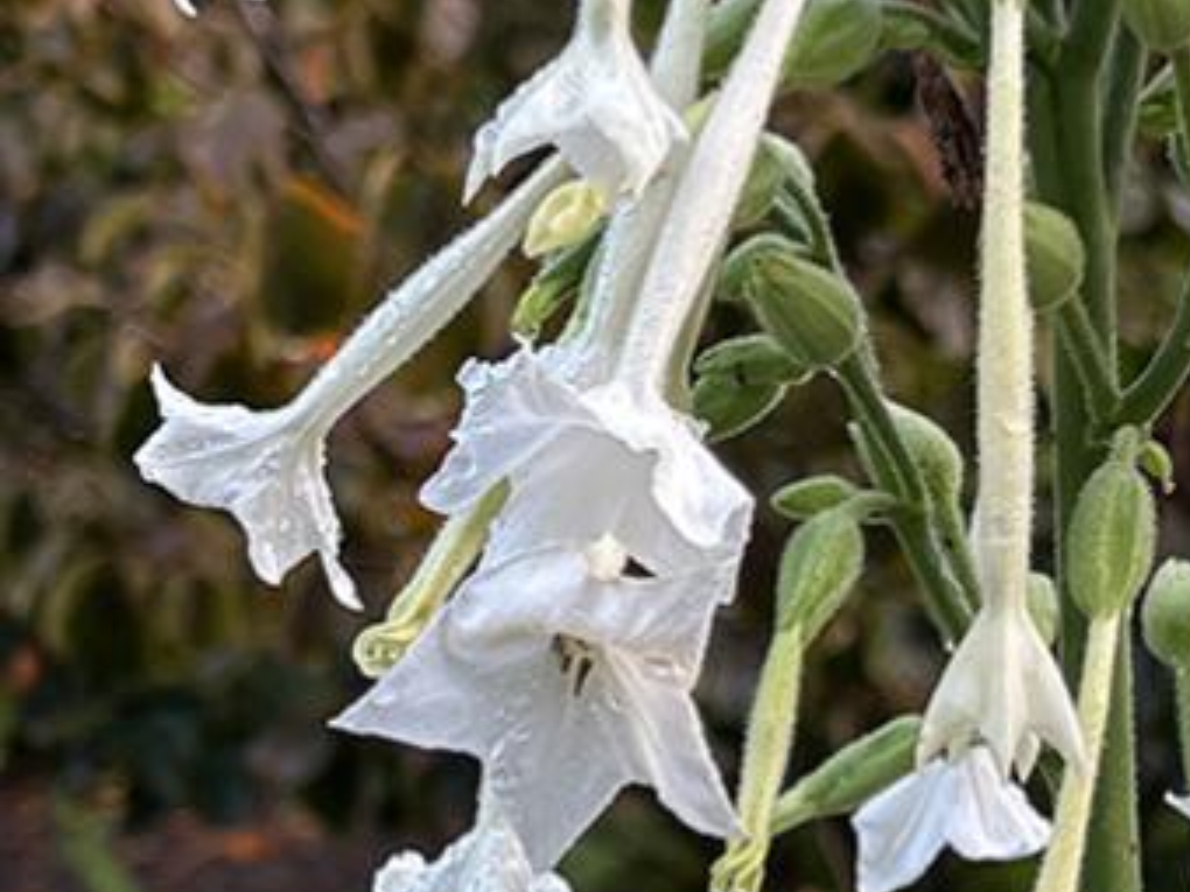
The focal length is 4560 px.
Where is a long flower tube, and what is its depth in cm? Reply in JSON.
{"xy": [1006, 470], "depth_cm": 44.2}
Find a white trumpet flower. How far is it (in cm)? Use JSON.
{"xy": [299, 428], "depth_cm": 48.0}
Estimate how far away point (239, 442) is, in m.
0.482
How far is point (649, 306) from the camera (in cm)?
44.0
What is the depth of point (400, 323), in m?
0.466
